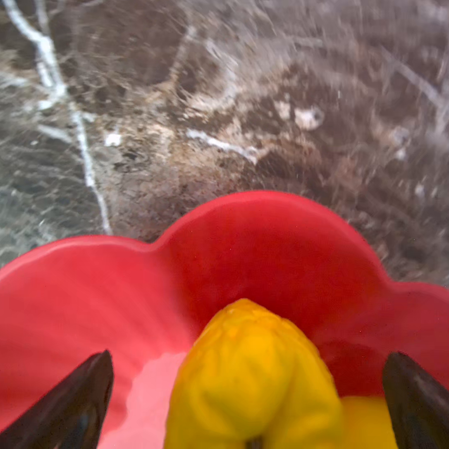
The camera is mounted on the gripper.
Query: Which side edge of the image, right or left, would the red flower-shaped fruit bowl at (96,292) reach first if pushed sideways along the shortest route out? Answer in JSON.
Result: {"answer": "left"}
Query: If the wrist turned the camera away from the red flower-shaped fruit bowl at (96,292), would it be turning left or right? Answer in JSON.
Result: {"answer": "right"}
